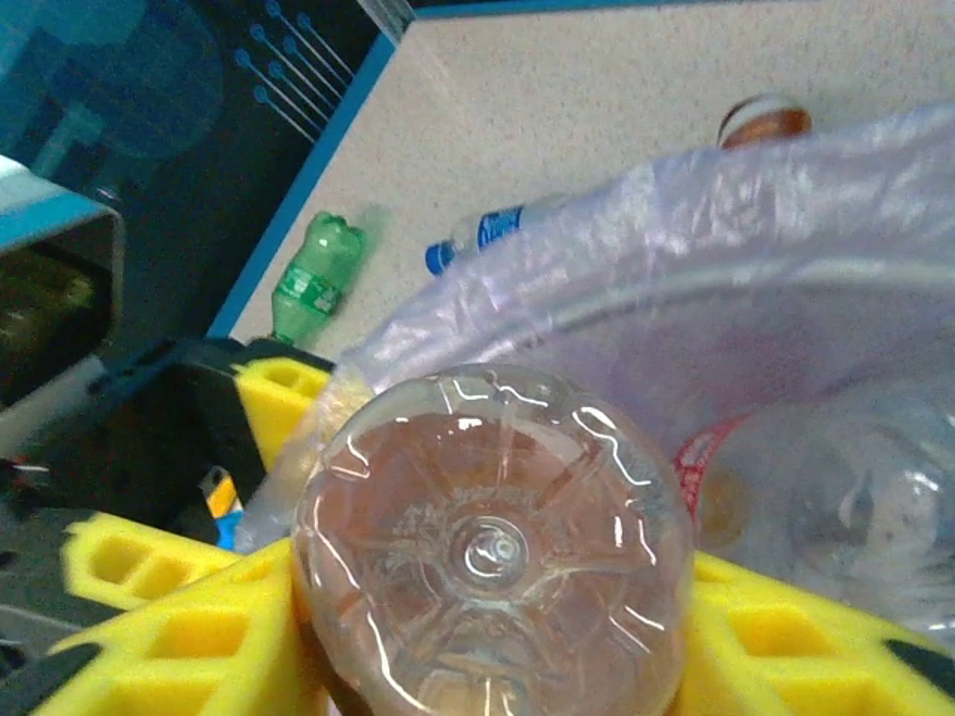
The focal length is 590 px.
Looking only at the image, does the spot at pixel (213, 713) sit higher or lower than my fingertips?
lower

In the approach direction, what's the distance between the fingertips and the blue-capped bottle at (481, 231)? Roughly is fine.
41 centimetres

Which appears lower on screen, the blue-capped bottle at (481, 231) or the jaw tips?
the jaw tips

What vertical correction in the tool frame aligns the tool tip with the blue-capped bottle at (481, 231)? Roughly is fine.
down 4 centimetres

